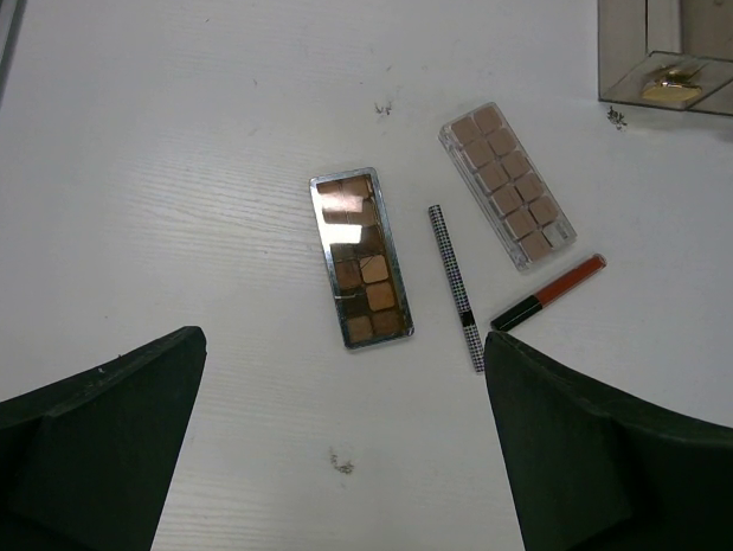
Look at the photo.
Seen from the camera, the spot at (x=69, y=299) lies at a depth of 12.6 inches.
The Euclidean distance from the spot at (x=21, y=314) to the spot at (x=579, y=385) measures 14.2 inches.
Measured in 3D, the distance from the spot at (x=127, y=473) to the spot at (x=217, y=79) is 13.1 inches.
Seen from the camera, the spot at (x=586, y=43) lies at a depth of 15.8 inches.
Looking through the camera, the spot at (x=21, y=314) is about 12.4 inches away.
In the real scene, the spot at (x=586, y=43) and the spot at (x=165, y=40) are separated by 13.8 inches, point to point.
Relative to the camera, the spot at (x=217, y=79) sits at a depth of 14.2 inches.
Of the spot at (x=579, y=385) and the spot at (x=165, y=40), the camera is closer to the spot at (x=579, y=385).
